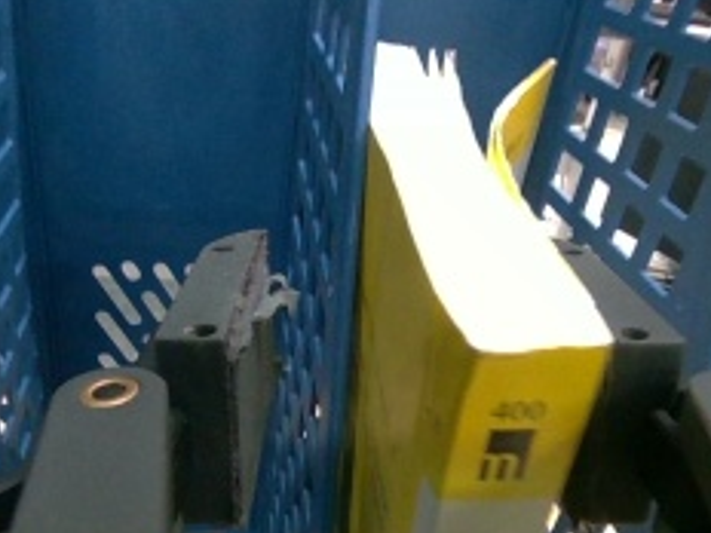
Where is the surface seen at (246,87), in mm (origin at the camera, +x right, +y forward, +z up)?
(-33, 205, 55)

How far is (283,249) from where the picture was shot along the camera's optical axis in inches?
9.00

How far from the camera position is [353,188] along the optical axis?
114 millimetres

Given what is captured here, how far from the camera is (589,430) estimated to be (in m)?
0.08

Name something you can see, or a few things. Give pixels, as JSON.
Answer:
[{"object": "yellow book", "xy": [467, 298]}, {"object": "blue divider", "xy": [320, 160]}]

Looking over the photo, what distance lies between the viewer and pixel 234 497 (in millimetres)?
86

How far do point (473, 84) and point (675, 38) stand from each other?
0.07 m

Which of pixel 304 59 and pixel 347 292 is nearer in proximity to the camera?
pixel 347 292

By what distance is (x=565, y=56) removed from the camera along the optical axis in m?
0.21

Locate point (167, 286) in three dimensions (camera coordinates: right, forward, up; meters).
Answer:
(-0.067, 0.236, -0.007)

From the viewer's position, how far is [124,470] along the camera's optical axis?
62 mm

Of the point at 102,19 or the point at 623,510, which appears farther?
the point at 102,19

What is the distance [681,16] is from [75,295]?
202 millimetres

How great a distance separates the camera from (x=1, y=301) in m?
0.18

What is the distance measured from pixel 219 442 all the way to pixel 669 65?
0.464 ft

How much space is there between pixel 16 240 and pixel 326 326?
109 millimetres

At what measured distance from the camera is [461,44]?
0.684 ft

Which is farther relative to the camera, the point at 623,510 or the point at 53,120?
the point at 53,120
